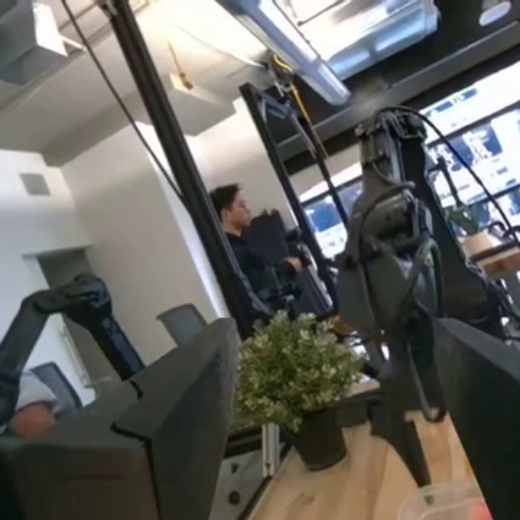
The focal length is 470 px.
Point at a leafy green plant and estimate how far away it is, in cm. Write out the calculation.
Pixel: (298, 366)
Opposite edges: (243, 416), (332, 330)
Apparent size = √((332 - 243)² + (416 - 330)²) = 124 px
Physical size ≈ 16.8 cm
Distance from the camera = focal length × physical size / apparent size = 470 × 16.8 / 124 = 63.7 cm
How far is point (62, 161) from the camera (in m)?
4.29
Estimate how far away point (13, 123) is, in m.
3.65
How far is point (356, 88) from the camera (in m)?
4.43
